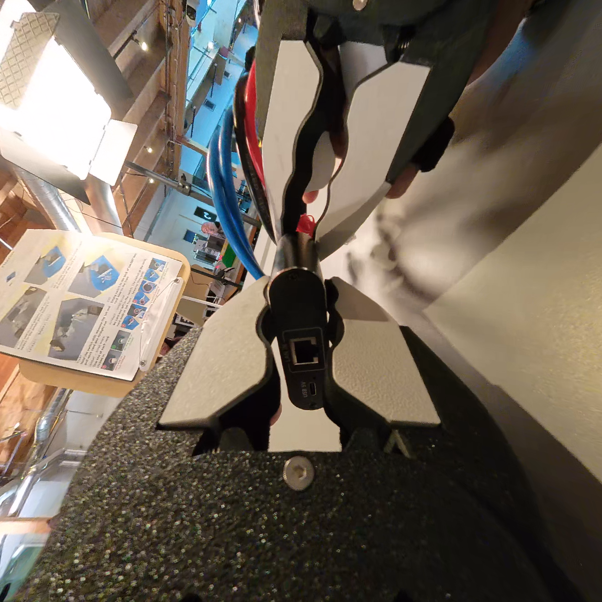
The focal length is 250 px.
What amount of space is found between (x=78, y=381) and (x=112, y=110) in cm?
75.9

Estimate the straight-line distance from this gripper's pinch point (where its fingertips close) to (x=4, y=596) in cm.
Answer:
689.5

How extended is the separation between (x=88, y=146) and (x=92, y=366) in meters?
0.554

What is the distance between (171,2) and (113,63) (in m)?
6.777

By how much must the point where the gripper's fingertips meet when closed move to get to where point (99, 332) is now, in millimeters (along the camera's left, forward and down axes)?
(421, 385, 76)

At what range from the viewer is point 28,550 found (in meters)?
4.462

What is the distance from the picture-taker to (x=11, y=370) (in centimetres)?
389.9

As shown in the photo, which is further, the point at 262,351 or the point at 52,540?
the point at 262,351

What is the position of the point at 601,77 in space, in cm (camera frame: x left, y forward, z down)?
(-12.7, 10.6, -9.4)

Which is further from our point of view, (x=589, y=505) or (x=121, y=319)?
(x=121, y=319)

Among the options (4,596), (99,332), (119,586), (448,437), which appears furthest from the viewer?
(4,596)

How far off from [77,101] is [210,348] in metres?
0.825

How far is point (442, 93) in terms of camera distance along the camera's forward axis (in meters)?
0.095

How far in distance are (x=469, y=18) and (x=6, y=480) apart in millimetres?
8066

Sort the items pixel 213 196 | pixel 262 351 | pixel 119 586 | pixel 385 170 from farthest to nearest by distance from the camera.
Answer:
1. pixel 213 196
2. pixel 385 170
3. pixel 262 351
4. pixel 119 586

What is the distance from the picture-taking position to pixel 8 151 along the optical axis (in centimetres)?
44.8

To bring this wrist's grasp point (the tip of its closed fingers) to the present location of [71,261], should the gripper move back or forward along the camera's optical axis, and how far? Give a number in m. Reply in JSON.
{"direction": "forward", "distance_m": 0.415}

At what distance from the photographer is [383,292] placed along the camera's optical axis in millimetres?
183

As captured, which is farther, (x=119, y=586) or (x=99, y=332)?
(x=99, y=332)

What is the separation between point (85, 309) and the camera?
1.751 feet

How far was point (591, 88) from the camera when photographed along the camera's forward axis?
108 mm

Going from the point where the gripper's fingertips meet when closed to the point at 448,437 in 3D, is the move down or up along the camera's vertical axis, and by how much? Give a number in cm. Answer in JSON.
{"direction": "down", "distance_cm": 4.2}

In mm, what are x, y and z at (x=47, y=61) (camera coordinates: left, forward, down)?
(484, 481, -456)

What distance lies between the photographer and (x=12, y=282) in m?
0.563

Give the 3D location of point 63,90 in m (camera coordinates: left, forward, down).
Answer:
(0.501, 0.533, -0.444)

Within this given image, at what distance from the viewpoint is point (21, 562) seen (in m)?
4.324

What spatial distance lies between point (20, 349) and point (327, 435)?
65.0 cm
